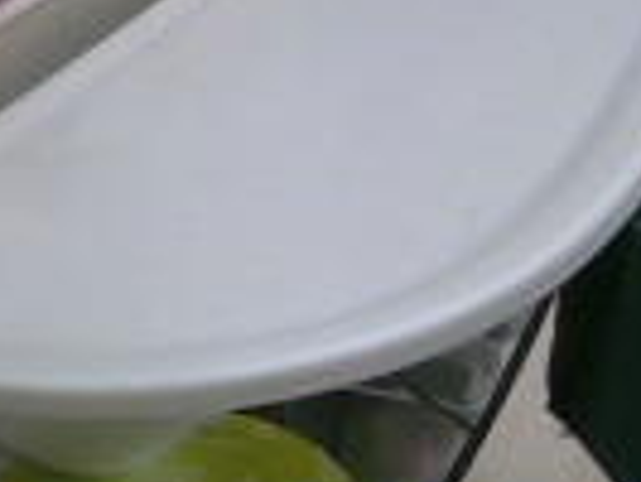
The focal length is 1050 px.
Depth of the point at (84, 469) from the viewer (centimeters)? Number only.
15
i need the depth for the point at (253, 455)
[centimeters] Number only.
16
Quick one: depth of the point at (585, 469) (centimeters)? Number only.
29
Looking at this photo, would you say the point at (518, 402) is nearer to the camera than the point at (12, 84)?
No.
